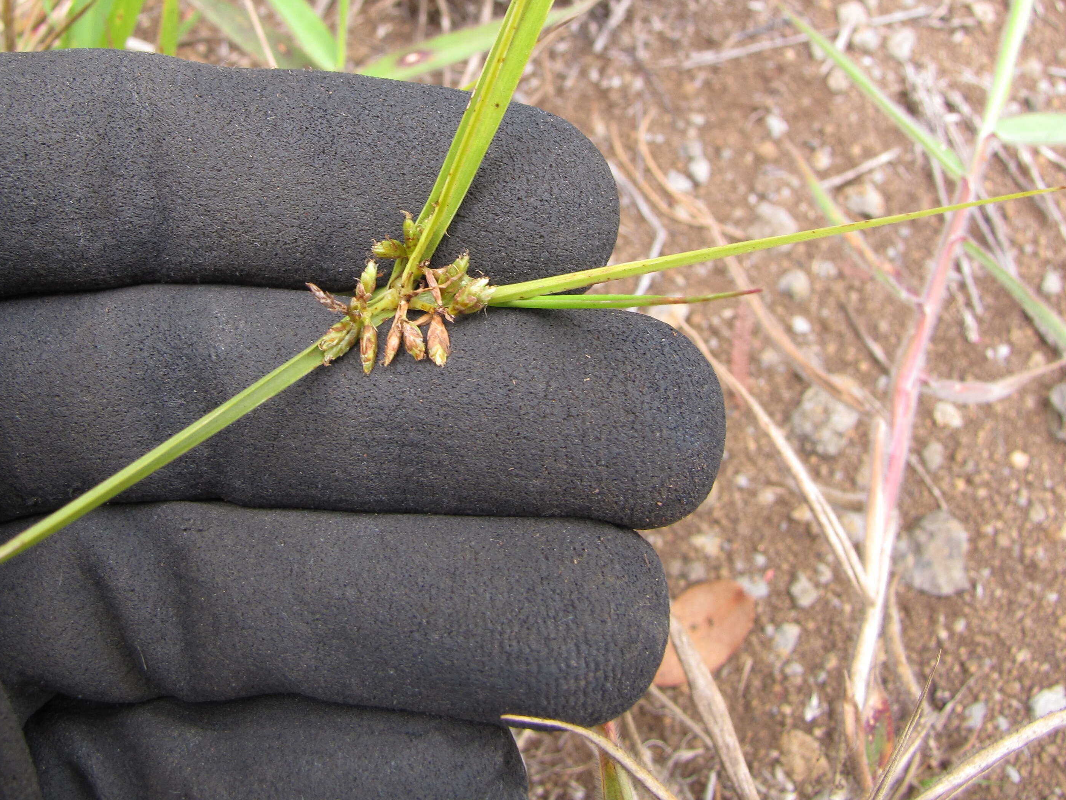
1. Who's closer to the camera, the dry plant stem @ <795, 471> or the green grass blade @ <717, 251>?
The green grass blade.
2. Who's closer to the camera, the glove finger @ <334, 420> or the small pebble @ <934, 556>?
The glove finger.
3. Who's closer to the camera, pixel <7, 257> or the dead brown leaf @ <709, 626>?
Pixel <7, 257>.
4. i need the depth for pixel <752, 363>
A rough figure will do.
16cm.
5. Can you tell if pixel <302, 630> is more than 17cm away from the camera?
No.
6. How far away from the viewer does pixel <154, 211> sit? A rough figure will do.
11cm.
